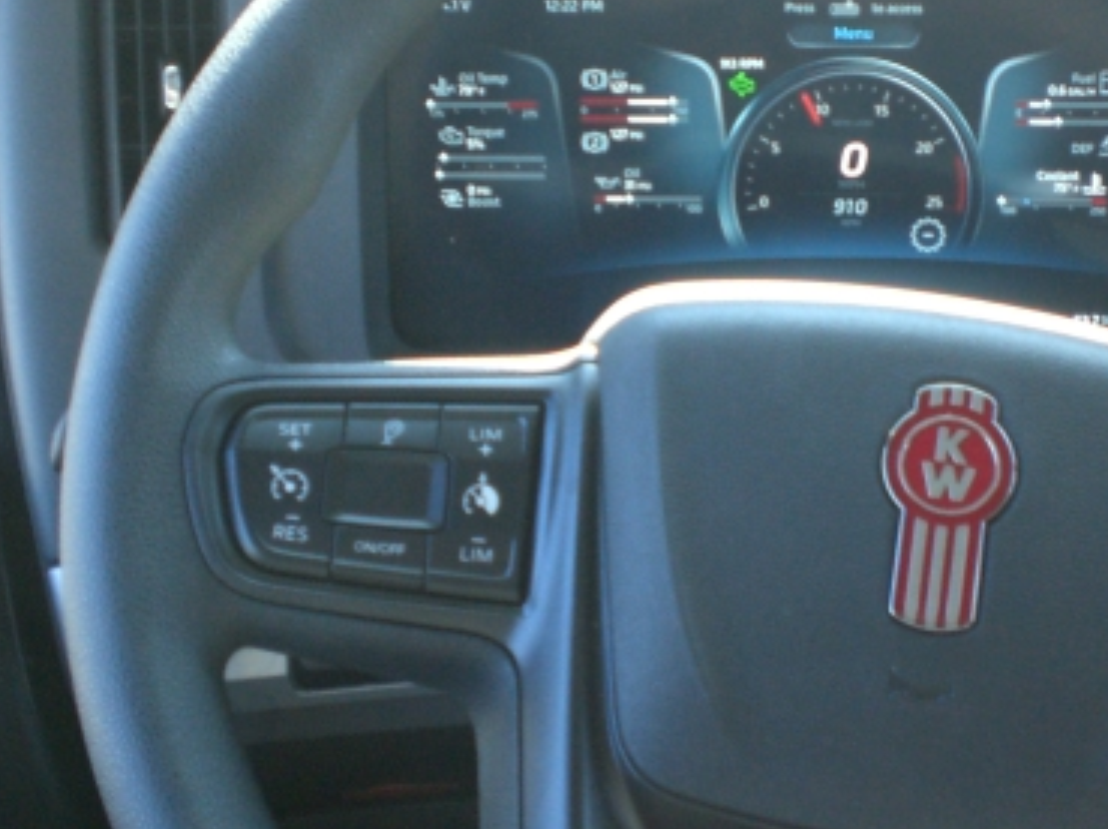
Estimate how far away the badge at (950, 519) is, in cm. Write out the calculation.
Opposite edges: (947, 381), (947, 634)
Actual size: about 6.9 cm
Size in pixels = 634 - 381 = 253 px
Focal length: about 2110 px
Depth = focal length * actual size / size in pixels = 2110 * 6.9 / 253 = 57.5 cm
